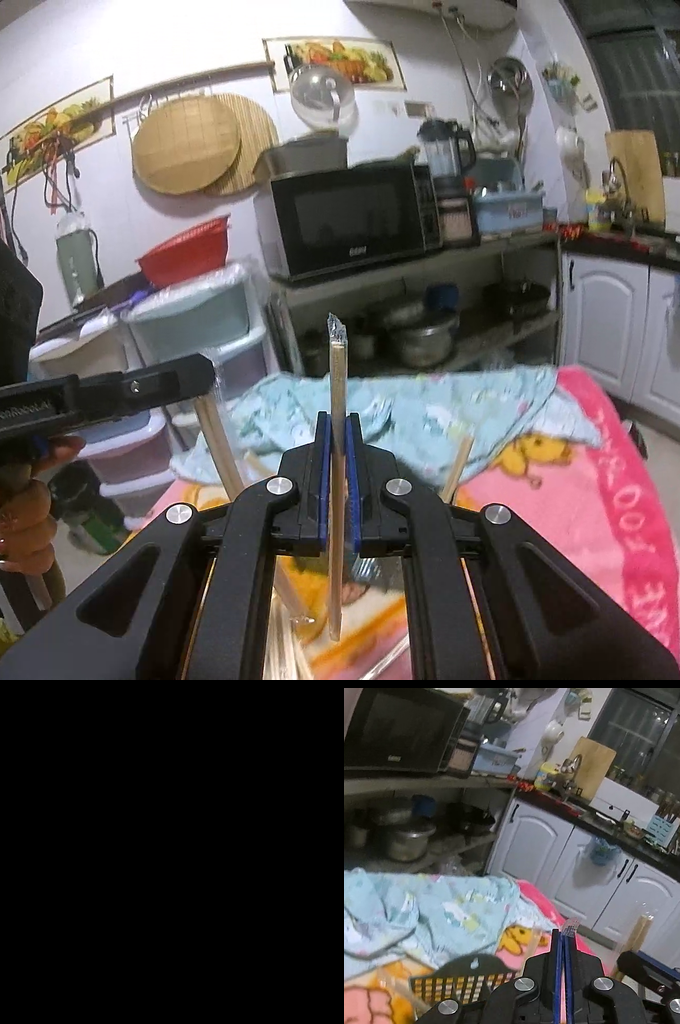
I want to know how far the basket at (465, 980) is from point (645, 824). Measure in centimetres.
About 182.8 cm.

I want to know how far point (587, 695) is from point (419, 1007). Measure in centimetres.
About 210.3 cm.

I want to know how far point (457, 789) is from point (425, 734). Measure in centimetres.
About 90.7 cm.

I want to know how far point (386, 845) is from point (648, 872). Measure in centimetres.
About 136.7 cm.

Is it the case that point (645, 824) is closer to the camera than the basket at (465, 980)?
Nope.

